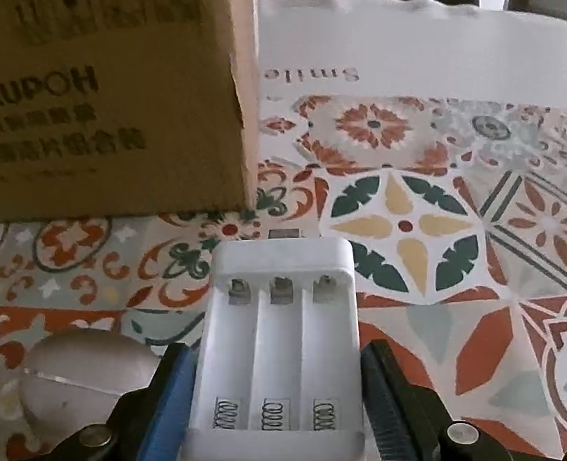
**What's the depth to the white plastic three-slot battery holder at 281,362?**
11.7 centimetres

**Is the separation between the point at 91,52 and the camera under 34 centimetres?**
yes

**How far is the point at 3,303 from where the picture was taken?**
18.8 centimetres

